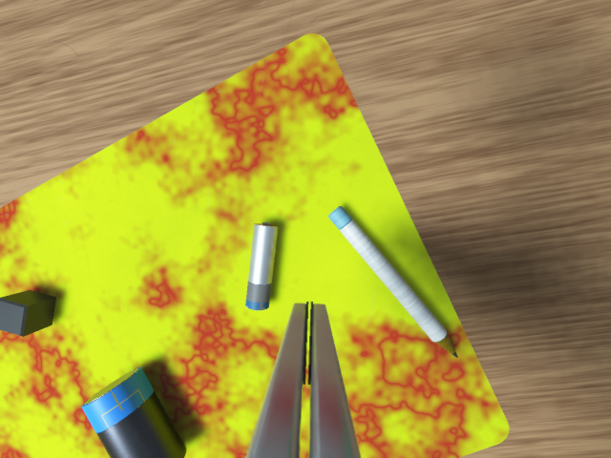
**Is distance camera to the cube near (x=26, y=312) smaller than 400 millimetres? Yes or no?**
yes

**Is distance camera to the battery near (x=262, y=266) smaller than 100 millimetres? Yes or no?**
no

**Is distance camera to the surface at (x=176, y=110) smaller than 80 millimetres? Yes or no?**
no

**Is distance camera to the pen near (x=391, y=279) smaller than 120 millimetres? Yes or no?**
no

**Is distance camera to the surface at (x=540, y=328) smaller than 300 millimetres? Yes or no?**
yes

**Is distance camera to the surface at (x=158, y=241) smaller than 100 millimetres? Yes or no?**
no

